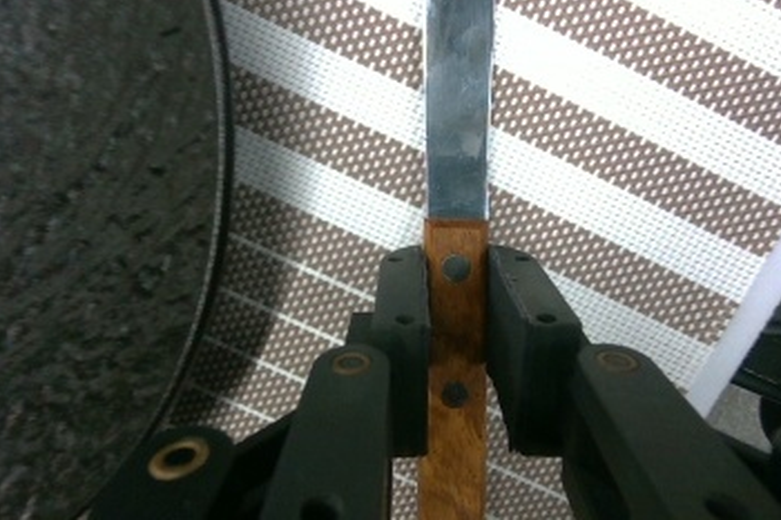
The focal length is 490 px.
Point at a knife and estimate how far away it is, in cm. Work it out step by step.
Position in the image: (458, 30)
Opposite edges: (424, 251), (484, 252)
Span in the image = sqrt((484 - 424)**2 + (252 - 251)**2) = 60 px
Actual span ~ 1.2 cm
Depth = focal length * actual span / span in the image = 490 * 1.2 / 60 = 9.8 cm
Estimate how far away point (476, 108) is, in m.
0.092
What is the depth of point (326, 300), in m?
0.119
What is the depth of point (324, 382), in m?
0.061
